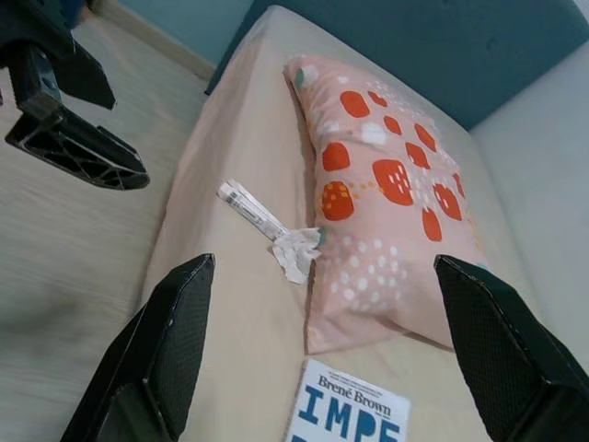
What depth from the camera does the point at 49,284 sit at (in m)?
0.79

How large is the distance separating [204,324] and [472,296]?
70mm

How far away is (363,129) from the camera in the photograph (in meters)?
0.67

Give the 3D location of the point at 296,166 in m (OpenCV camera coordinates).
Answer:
(0.003, -0.104, 0.712)

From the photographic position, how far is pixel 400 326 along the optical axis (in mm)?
618

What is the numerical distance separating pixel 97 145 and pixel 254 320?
0.34 meters

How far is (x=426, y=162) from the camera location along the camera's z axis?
0.70 metres

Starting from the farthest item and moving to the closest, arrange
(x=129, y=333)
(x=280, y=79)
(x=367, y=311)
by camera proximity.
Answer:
(x=280, y=79) → (x=367, y=311) → (x=129, y=333)

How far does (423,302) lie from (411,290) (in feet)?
0.14

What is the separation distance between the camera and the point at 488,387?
0.09 metres

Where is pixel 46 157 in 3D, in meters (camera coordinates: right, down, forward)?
(-0.130, -0.034, 0.198)

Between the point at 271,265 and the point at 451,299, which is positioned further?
the point at 271,265

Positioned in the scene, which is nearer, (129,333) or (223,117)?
(129,333)

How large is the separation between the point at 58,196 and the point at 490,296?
1003 mm

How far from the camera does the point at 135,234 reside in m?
0.95

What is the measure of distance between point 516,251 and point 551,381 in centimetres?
111.6

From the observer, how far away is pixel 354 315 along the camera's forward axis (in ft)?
1.78

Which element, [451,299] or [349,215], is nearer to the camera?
[451,299]

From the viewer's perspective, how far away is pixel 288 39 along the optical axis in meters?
0.96

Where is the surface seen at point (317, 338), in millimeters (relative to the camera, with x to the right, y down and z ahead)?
(30, 159, 522)

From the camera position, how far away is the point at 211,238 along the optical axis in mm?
532

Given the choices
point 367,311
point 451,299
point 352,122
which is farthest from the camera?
point 352,122

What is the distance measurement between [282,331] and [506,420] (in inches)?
17.85
